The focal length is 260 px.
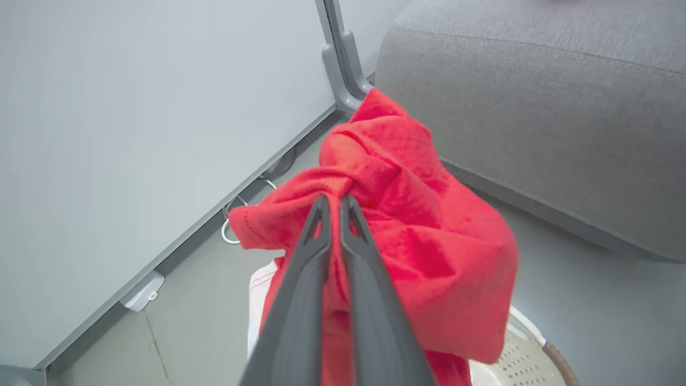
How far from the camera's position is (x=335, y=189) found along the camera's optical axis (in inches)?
4.02

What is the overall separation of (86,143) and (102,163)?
0.134 feet

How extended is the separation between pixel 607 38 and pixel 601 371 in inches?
16.93

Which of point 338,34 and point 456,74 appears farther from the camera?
point 338,34

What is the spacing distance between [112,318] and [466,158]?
33.61 inches

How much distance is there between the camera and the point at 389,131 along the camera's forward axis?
0.132 metres

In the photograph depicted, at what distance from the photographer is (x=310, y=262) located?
73 millimetres

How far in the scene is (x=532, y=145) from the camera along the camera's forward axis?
1.143 ft

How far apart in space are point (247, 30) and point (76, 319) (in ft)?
2.238

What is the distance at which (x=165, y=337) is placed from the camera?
533 mm

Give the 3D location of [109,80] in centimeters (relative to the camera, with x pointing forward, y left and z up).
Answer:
(39.7, 37.0, 16.5)

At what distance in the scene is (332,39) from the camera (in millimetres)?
679

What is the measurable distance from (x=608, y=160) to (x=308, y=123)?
2.039ft

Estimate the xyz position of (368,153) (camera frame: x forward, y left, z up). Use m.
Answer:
(0.121, -0.012, 0.014)

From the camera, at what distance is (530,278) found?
439 millimetres

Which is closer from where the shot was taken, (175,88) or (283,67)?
(175,88)

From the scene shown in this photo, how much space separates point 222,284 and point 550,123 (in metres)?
0.663

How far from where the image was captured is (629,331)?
0.355m

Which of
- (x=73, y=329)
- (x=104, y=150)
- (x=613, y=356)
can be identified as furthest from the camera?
(x=73, y=329)

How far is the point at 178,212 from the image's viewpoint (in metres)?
0.570

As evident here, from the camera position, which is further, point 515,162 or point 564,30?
point 515,162

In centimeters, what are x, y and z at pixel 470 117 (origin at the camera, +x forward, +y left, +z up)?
(39.2, -19.3, 10.2)

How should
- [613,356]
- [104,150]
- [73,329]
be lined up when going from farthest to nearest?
[73,329] → [104,150] → [613,356]
